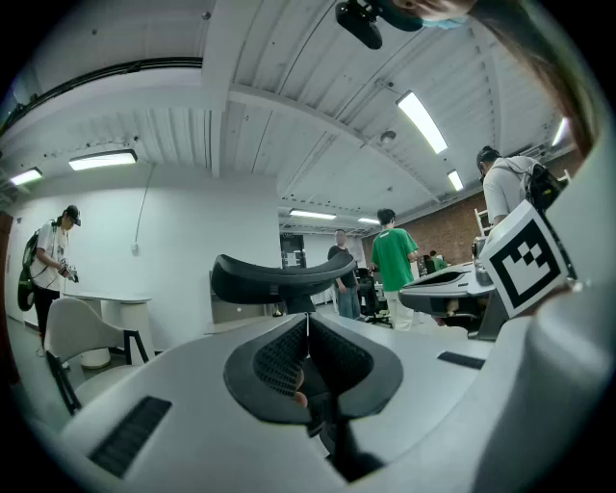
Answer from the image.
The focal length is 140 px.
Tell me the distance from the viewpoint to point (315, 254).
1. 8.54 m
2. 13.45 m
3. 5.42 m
3. 5.42 m
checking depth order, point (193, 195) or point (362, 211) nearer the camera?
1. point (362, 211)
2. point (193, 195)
2. point (193, 195)
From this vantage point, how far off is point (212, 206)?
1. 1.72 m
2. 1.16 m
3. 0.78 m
1. 1.72 m
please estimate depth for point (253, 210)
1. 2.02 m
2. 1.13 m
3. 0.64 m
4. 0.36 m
1. 2.02 m
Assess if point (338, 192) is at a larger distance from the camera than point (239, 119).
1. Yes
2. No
1. Yes
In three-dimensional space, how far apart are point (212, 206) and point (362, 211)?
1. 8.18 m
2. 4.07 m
2. 4.07 m
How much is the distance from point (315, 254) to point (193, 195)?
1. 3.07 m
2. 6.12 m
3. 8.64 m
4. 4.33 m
4. 4.33 m
